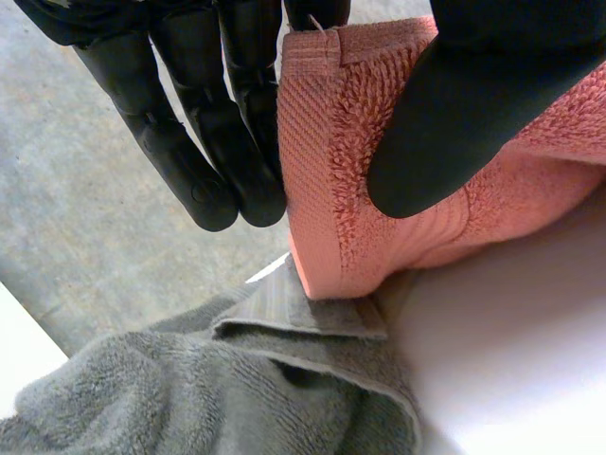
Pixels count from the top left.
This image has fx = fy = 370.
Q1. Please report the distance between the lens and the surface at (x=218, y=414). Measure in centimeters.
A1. About 19.0 cm from the camera.

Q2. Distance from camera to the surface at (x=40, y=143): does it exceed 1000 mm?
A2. Nope

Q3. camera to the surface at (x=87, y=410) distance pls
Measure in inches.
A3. Estimated at 7.7 in.

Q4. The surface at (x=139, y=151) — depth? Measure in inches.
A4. About 22.5 in.

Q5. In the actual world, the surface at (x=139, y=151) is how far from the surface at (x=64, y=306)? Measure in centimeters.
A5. 26.2 cm or so.

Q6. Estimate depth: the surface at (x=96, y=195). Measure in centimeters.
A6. Approximately 55.7 cm.

